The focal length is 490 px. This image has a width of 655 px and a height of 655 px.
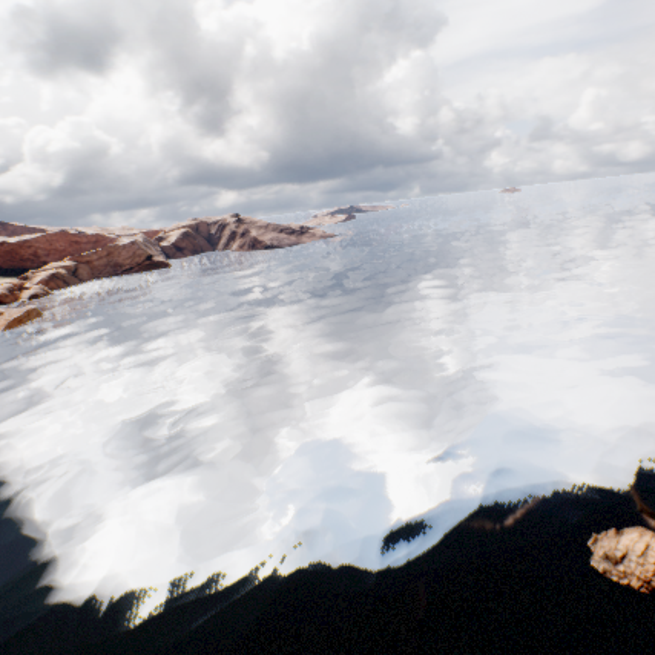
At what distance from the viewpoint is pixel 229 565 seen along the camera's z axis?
1834 centimetres

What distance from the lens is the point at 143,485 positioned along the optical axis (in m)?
24.3

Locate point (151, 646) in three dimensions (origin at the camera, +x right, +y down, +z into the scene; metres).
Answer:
(-5.07, 9.14, 15.62)

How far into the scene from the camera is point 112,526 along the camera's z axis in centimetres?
2156

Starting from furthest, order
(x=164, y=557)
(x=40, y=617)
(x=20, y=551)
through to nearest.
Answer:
(x=20, y=551) → (x=164, y=557) → (x=40, y=617)

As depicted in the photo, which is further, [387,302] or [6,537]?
[387,302]

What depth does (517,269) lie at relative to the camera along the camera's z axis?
205ft

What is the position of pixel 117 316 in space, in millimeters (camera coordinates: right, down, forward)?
(-27585, -1701, 66252)

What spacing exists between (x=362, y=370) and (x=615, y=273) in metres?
35.8

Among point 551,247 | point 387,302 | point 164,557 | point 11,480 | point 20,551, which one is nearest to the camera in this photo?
point 164,557

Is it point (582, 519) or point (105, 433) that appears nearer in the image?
point (582, 519)

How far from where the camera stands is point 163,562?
1903cm

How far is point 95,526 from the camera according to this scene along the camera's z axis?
2174 centimetres

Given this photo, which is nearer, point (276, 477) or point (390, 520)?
point (390, 520)

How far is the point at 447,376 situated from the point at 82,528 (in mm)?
20992

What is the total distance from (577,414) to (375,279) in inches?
1781

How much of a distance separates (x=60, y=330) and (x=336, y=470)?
51.6m

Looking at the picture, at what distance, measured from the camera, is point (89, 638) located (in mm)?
16254

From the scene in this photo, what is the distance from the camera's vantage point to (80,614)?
17252 mm

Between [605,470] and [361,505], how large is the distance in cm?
998

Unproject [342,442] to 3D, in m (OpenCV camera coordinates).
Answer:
(0.83, 5.67, 25.48)

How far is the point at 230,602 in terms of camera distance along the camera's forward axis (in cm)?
1674

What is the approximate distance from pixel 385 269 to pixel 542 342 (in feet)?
140
